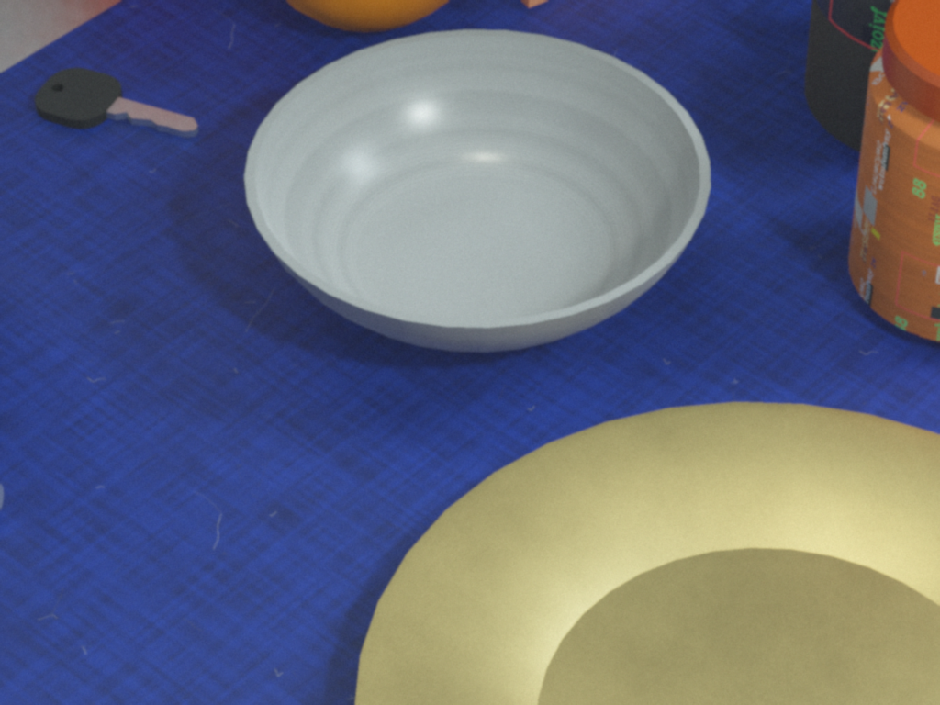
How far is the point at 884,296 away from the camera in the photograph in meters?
0.811

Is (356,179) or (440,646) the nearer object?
(440,646)

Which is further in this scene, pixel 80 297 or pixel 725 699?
pixel 80 297

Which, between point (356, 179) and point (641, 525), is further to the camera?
point (356, 179)

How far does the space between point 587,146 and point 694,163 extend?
4.9cm

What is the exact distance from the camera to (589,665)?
0.723 meters

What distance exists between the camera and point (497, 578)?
736 mm

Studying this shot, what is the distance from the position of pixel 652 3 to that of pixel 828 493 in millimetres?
240

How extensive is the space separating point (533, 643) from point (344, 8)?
10.16 inches

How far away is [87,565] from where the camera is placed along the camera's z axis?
2.477ft

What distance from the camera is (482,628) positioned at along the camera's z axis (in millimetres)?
724

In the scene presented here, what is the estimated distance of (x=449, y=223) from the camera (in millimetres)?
851

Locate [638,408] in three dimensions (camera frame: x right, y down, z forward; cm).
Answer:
(4.8, 1.6, 79.8)

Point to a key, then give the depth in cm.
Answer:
(100, 103), 89.5 cm

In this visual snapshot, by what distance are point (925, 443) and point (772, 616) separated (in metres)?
0.071

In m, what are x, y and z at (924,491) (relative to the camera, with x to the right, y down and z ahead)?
(0.123, 0.038, 0.757)

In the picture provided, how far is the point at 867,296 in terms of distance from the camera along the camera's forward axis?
0.819m

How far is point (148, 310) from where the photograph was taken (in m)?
0.829
